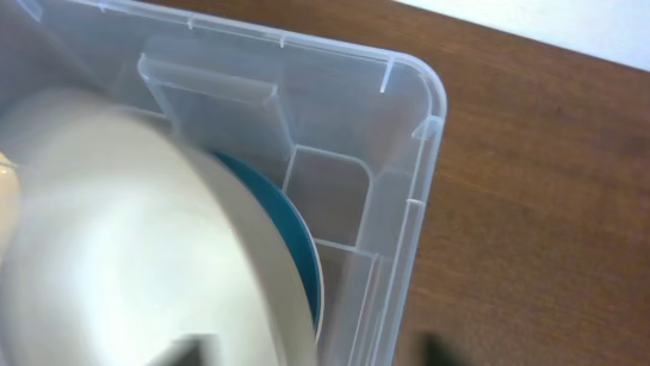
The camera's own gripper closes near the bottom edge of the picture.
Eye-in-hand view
The left-right offset of the small teal bowl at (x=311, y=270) with respect to the end effector is 0.4 cm to the right.
The estimated depth of the small teal bowl from the camera is 25.7 cm.
